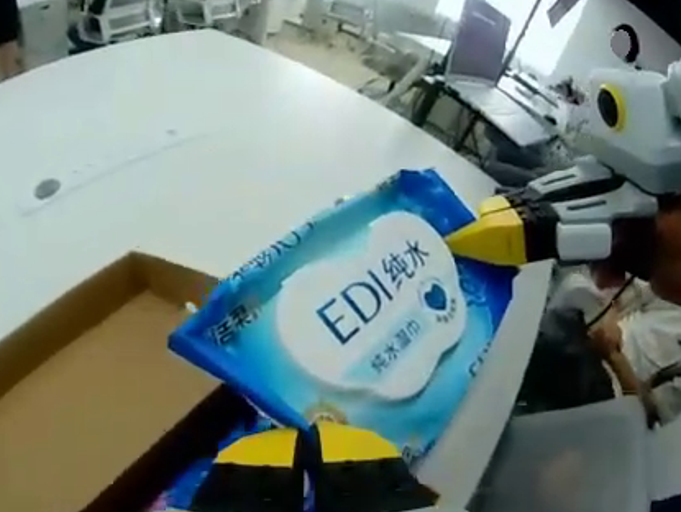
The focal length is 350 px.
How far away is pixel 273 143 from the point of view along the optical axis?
0.521 m

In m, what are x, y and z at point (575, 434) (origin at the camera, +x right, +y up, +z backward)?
(0.237, -0.169, -0.250)

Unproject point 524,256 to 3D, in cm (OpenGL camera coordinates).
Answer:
(10.2, 0.0, -17.3)

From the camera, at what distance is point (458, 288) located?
0.179 m

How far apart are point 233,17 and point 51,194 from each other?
9.515ft

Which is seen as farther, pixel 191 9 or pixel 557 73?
pixel 557 73

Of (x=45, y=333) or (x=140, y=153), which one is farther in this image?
(x=140, y=153)

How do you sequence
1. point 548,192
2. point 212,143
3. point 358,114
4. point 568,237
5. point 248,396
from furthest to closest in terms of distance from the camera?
point 358,114 > point 212,143 > point 548,192 > point 568,237 > point 248,396

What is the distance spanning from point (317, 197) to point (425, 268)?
0.312 metres

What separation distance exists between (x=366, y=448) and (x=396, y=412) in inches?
1.85

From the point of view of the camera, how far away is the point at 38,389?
175mm

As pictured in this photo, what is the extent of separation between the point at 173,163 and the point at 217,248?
16.9 cm

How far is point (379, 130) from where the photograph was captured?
0.668 metres

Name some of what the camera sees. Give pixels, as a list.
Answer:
- open brown cardboard shoe box (51, 455)

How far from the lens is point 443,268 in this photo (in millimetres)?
179

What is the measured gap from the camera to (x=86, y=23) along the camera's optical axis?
1553mm

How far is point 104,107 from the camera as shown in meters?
0.474

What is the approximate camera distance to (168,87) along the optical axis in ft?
1.863
